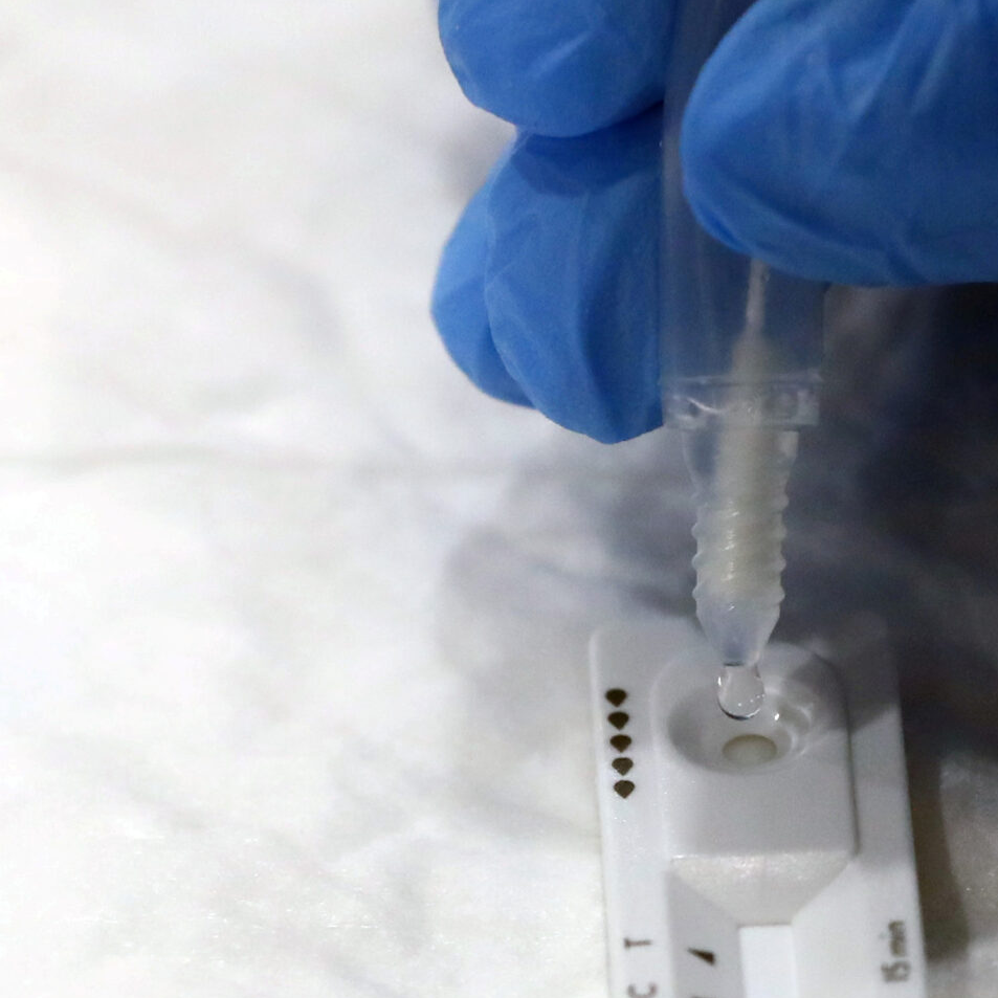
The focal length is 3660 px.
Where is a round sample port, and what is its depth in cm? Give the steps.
Location: (757, 733)
Edge pixels: (656, 725), (843, 703)
Size in pixels = √((843 - 656)² + (725 - 703)²) = 188 px
Actual size ≈ 1.3 cm
Depth = focal length × actual size / size in pixels = 3660 × 1.3 / 188 = 25.3 cm
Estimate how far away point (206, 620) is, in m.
0.254
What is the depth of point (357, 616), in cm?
25.5
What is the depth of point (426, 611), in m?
0.256
